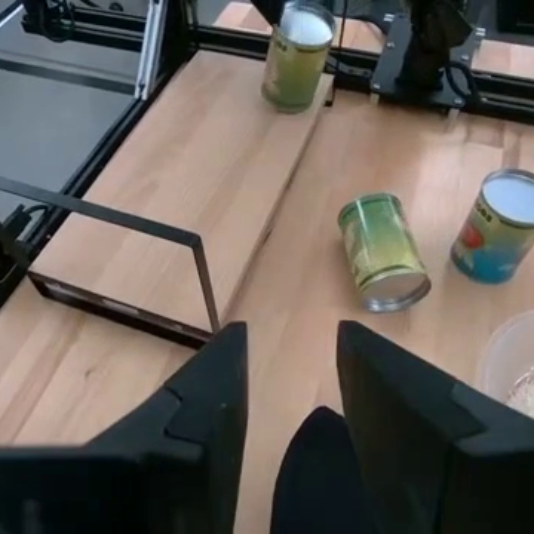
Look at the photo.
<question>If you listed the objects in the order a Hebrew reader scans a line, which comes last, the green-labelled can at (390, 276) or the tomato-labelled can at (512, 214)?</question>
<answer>the green-labelled can</answer>
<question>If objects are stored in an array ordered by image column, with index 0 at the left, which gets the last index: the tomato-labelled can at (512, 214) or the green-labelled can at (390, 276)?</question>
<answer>the tomato-labelled can</answer>
